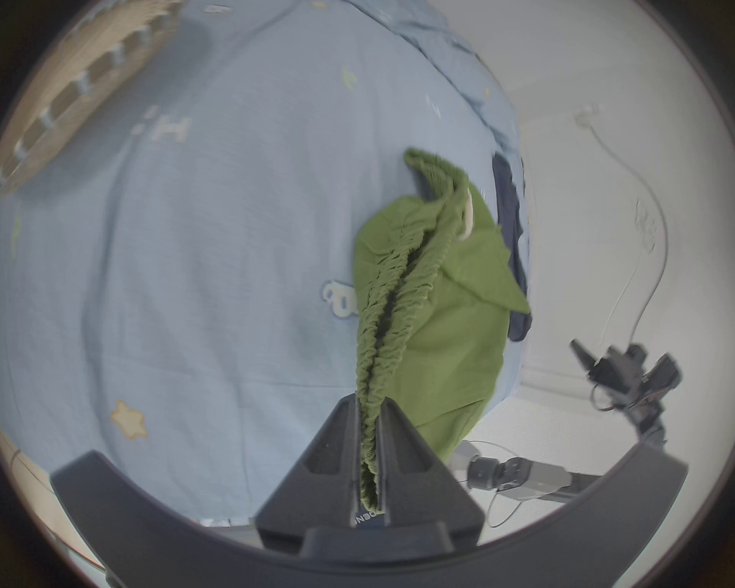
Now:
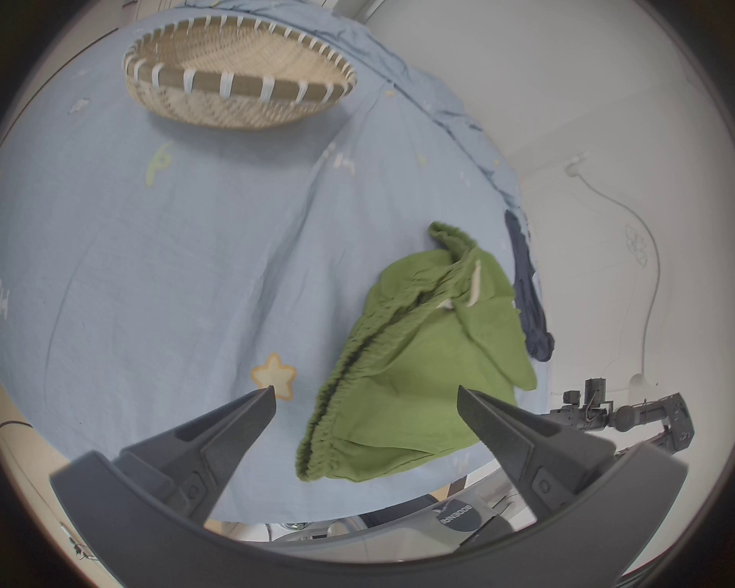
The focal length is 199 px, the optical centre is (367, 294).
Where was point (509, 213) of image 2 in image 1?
[499, 156]
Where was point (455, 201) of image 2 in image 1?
[400, 137]
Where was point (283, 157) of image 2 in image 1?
[92, 163]
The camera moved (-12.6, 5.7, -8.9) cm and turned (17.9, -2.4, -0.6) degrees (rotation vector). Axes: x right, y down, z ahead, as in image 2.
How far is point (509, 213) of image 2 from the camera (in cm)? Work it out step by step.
Same point in image 1: (499, 156)
Lens distortion: too large to triangulate
Estimated depth ≈ 63.2 cm
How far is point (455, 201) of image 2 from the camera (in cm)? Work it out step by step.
Same point in image 1: (400, 137)
Lens distortion: too large to triangulate
Estimated depth ≈ 37.7 cm
